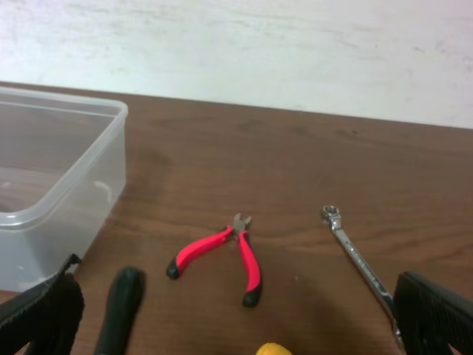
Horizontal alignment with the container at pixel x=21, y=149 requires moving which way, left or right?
Left.
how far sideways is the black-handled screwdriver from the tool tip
Left: 8.6 centimetres.
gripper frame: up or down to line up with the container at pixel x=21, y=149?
Down.
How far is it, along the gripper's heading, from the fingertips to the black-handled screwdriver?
Approximately 12.0 centimetres.
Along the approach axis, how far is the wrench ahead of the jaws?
Approximately 25.3 centimetres.
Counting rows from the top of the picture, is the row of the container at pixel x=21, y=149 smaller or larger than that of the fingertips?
Smaller.
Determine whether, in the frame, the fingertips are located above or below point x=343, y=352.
Above.
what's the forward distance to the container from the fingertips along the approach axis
Approximately 27.7 centimetres.
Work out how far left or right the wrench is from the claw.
Right: 10.8 centimetres.
